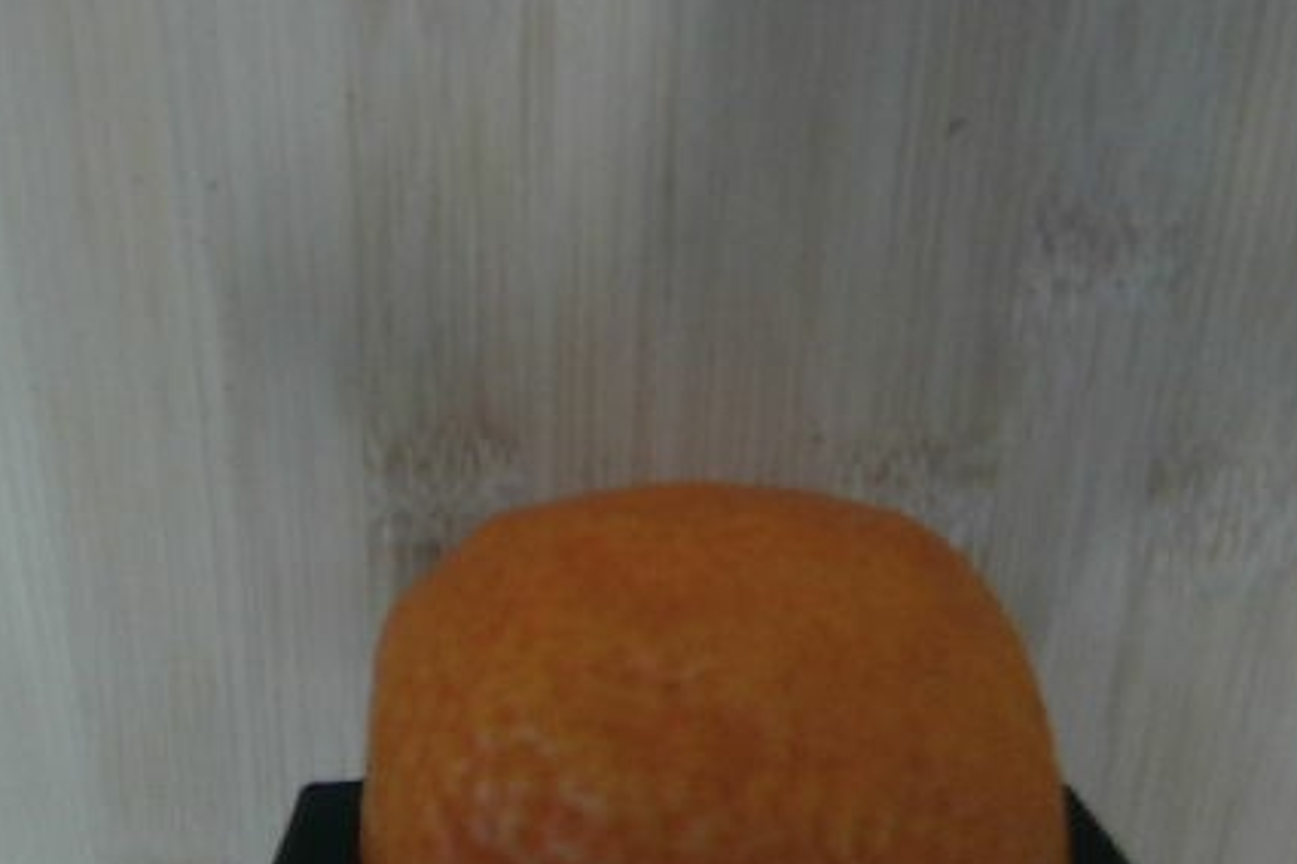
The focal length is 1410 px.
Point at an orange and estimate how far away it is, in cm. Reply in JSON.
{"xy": [712, 798], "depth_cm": 11.4}
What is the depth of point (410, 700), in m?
0.13
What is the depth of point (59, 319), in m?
0.16
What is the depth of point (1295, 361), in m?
0.17
